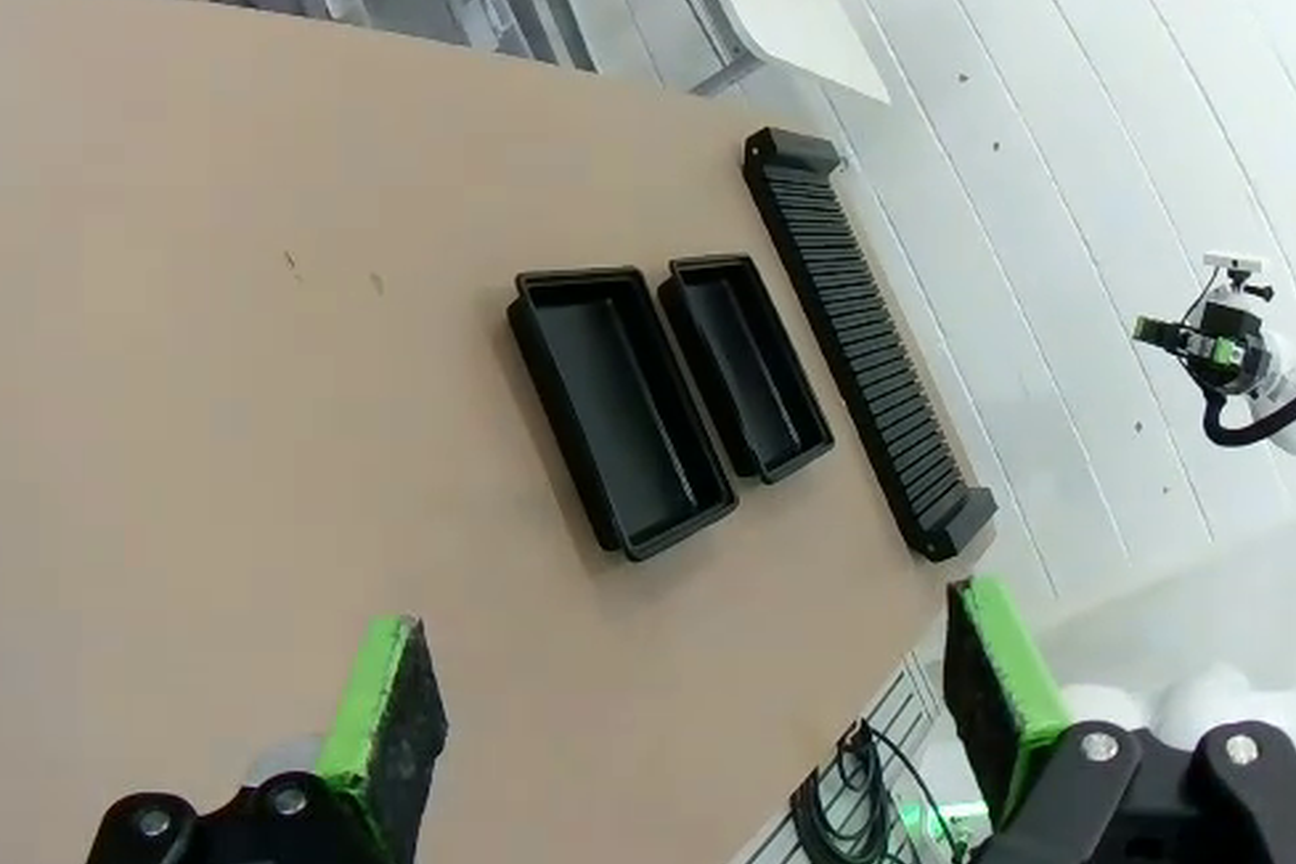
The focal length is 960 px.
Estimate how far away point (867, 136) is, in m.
2.124
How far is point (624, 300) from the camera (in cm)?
67.9
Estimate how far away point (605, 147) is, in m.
0.780
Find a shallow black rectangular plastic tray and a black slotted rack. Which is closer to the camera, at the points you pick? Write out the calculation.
Shallow black rectangular plastic tray: at (632, 438), depth ≈ 64.2 cm
Black slotted rack: at (939, 510), depth ≈ 96.1 cm
Depths: 64.2 < 96.1
Closer to the camera: shallow black rectangular plastic tray
